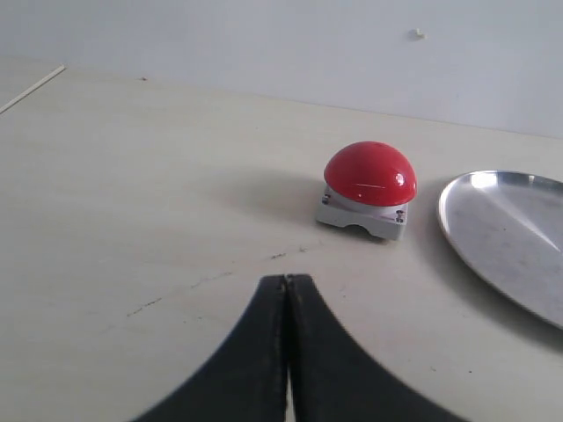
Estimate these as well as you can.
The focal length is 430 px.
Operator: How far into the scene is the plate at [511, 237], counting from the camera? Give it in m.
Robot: Around 0.456 m.
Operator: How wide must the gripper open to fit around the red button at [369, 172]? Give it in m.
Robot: Roughly 0.088 m.
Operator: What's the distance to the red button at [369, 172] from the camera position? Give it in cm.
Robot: Roughly 41.0 cm.
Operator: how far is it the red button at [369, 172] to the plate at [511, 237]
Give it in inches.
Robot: I get 6.9 in.
